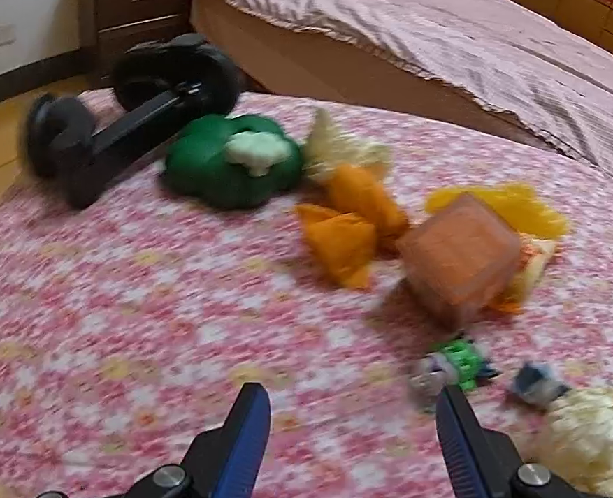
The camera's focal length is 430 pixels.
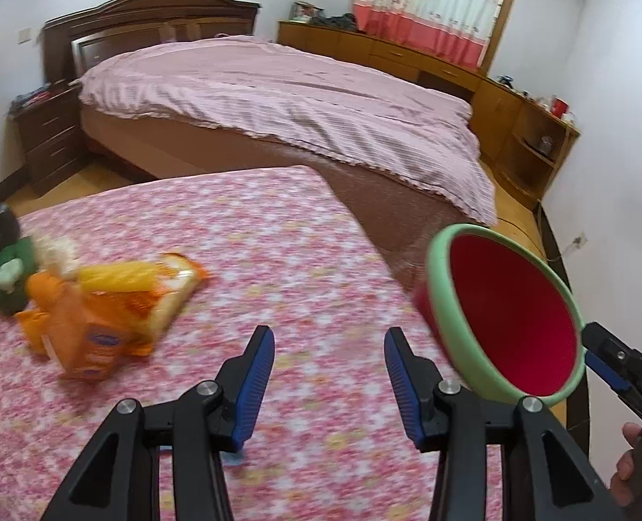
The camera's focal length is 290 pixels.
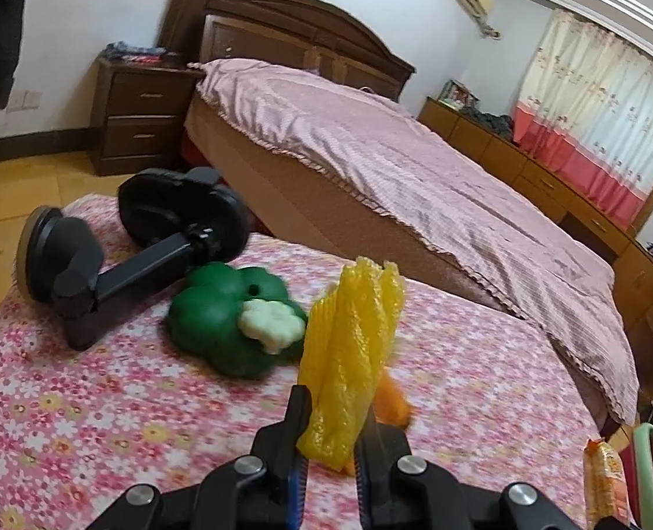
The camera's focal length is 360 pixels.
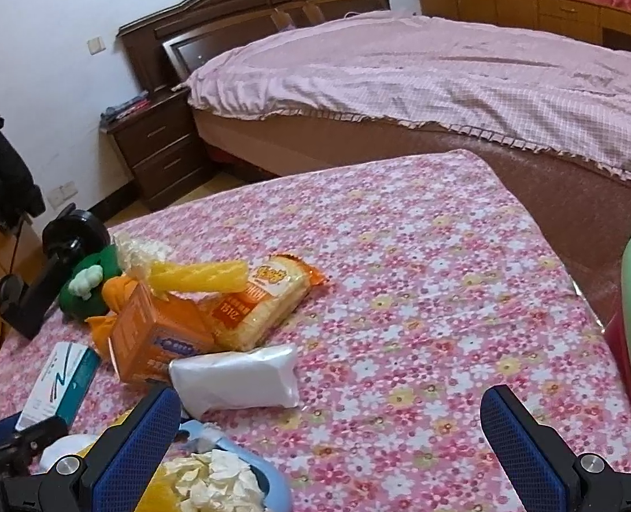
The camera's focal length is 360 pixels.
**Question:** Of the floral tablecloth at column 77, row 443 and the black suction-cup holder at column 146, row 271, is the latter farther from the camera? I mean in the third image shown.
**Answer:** yep

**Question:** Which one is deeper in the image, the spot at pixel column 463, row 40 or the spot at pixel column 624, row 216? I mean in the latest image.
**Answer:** I'd go with the spot at pixel column 463, row 40.

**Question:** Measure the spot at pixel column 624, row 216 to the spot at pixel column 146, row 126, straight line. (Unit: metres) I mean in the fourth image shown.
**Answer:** My estimate is 1.774 m.

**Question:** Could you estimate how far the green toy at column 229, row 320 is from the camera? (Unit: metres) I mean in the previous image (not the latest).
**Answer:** About 0.201 m.

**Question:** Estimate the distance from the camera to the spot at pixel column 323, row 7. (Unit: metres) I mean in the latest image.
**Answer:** The camera is 2.032 m from the spot at pixel column 323, row 7.

